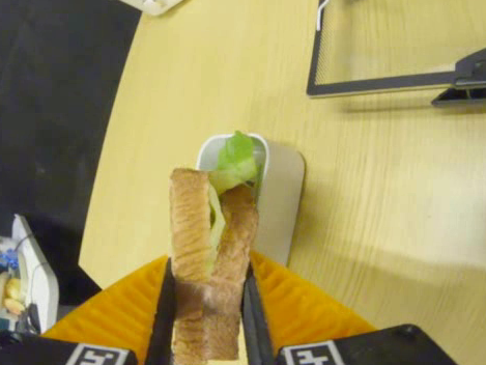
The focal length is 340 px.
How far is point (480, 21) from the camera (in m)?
0.156
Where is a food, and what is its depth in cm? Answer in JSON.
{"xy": [207, 270], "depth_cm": 12.0}
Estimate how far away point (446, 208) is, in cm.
15.8
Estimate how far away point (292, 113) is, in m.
0.271
